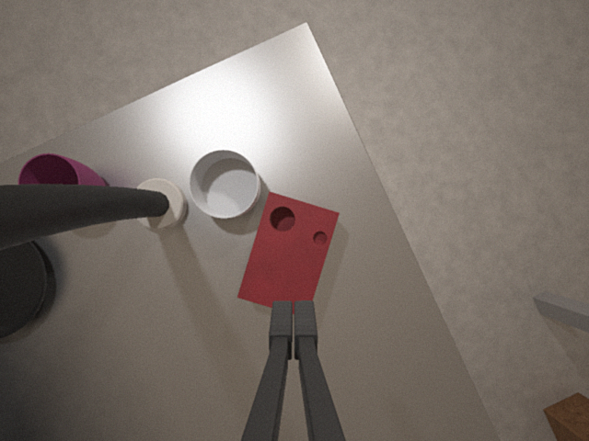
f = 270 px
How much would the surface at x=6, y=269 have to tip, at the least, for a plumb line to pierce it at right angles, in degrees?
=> 0
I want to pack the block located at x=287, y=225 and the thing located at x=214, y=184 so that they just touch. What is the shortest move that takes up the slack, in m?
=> 0.02
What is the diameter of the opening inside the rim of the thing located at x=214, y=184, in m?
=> 0.11
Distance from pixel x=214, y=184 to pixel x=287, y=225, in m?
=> 0.15
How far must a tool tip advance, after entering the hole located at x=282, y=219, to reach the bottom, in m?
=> 0.03
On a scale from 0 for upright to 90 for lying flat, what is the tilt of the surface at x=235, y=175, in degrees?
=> 90
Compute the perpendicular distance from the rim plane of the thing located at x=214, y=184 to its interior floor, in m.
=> 0.05
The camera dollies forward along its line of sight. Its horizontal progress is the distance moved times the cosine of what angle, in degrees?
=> 88
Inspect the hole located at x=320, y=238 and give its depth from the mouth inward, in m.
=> 0.01
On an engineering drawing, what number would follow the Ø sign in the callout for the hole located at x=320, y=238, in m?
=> 0.02
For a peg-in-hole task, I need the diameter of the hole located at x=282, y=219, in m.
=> 0.04
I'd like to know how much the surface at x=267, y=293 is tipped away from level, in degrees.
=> 0
